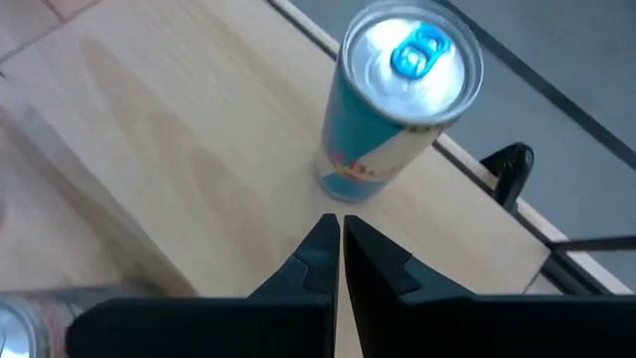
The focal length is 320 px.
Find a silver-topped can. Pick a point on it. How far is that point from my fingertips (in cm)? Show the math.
Where the fingertips would meet: at (348, 233), depth ≈ 10.9 cm
Silver-topped can: at (409, 66), depth ≈ 11.3 cm
Forward = object depth - fingertip depth = 11.3 - 10.9 = 0.4 cm
Right of the fingertips ≈ 2.2 cm
Down from the fingertips ≈ -5.8 cm
Straight-line distance = sqrt(forward^2 + right^2 + down^2) = sqrt(0.4^2 + 2.2^2 + (-5.8)^2) = 6.2 cm
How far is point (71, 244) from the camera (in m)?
0.256
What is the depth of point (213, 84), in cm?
25.5
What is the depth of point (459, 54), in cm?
11.7
